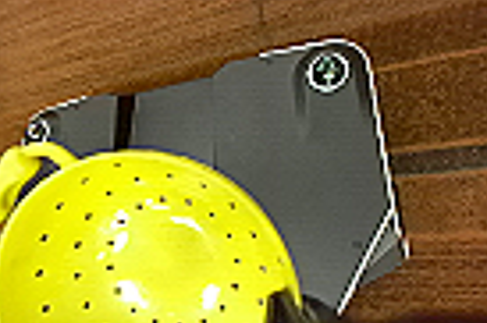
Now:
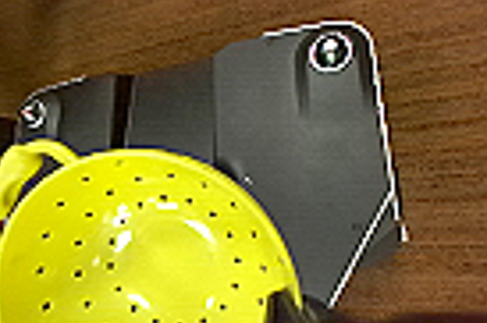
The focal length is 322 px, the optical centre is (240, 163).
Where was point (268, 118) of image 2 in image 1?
[267, 135]
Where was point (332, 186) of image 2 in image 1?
[331, 202]
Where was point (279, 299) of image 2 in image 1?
on the gripper
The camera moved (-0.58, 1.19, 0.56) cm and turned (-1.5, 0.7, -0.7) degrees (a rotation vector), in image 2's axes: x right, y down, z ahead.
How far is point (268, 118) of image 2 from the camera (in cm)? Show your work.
Match in image 1: (267, 135)
Lens distortion: small
Corrected for the turn = (267, 135) rotated by (1.5, -0.7, 0.7) degrees = (263, 127)
Shift in y = 127 - 118 = 9 px, too small to triangulate
Estimated depth ≈ 45.5 cm
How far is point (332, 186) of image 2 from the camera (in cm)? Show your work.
Match in image 1: (331, 202)
Lens distortion: small
Corrected for the turn = (331, 202) rotated by (1.5, -0.7, 0.7) degrees = (326, 194)
Shift in y = 194 - 186 = 8 px, too small to triangulate
Estimated depth ≈ 40.7 cm
